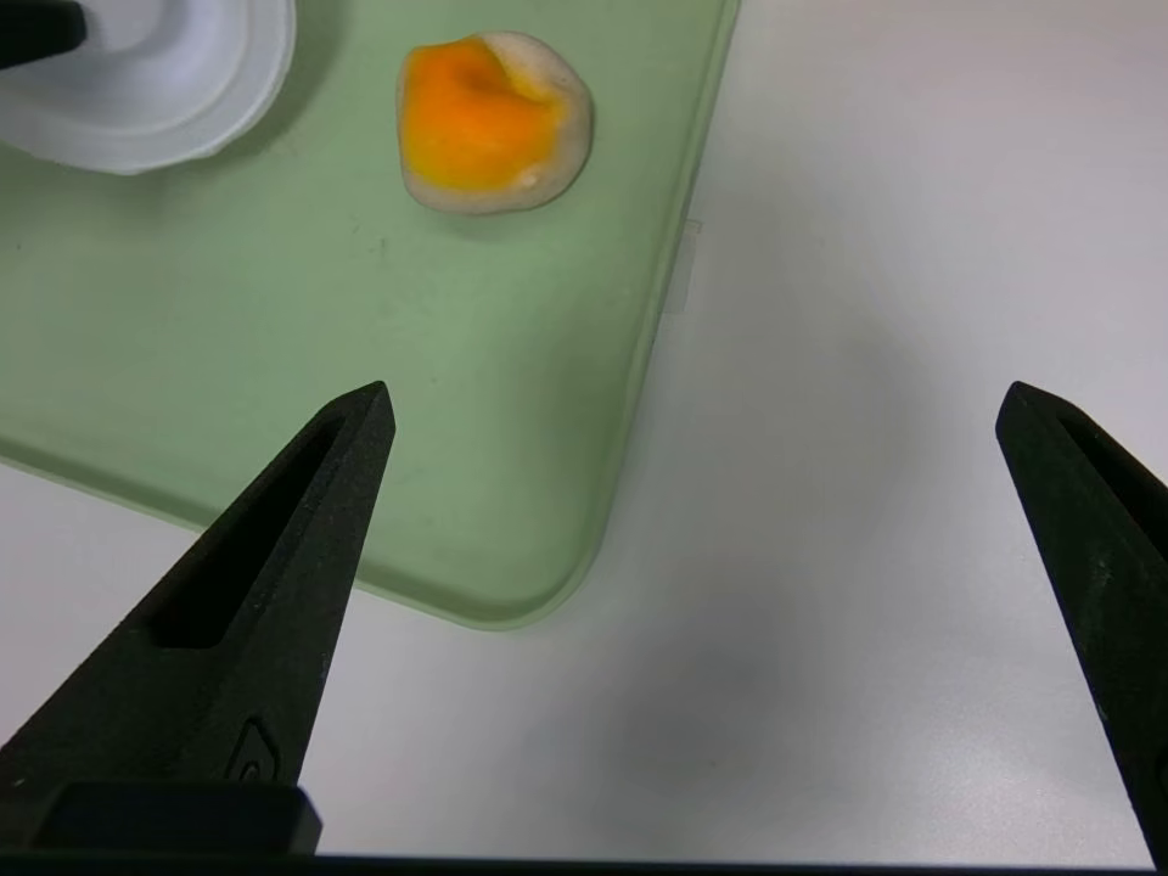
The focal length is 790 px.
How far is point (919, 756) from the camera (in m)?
0.213
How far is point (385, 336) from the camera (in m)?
0.276
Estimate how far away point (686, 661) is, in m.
0.234
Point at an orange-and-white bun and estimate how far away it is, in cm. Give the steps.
Position in the image: (490, 93)
Edges: (397, 131), (591, 112)
Apparent span = sqrt((591 - 397)^2 + (131 - 112)^2) = 195 px
Physical span: about 5.9 cm
Distance = focal length * physical span / apparent span = 790 * 5.9 / 195 = 23.9 cm
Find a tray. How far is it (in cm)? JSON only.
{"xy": [107, 326], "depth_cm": 31.5}
